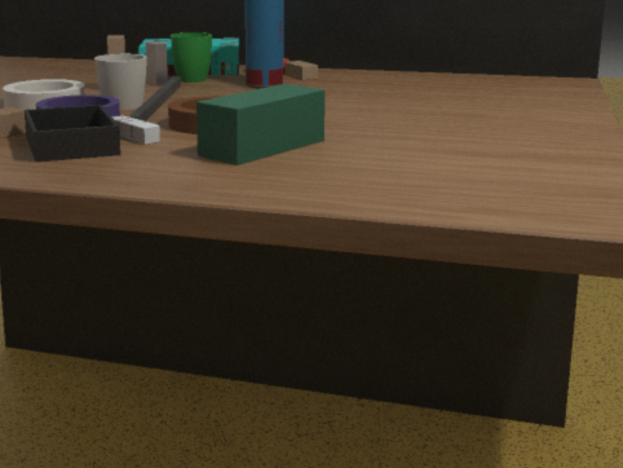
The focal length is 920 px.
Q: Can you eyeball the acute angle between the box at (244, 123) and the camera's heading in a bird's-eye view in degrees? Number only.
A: 39
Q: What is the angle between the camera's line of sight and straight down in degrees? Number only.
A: 71
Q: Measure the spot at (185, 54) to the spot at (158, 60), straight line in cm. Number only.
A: 4.1
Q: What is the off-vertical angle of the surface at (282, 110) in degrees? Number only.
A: 0
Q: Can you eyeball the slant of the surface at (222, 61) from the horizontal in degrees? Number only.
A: 90
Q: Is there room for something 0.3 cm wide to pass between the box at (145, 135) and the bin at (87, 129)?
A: Yes.
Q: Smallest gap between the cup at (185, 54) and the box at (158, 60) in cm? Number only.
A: 1.9
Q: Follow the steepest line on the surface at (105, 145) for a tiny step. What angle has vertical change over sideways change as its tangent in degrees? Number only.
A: 90
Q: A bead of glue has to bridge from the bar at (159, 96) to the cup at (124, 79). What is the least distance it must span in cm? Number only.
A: 1.0
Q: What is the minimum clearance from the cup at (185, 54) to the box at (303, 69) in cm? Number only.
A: 11.6
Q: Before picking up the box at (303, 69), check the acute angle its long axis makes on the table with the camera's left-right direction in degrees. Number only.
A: 59
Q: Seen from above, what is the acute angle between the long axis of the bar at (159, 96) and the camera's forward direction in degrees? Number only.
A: 2
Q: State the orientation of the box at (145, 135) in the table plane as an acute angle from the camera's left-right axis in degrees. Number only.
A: 45
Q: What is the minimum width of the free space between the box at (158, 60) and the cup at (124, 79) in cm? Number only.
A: 11.3
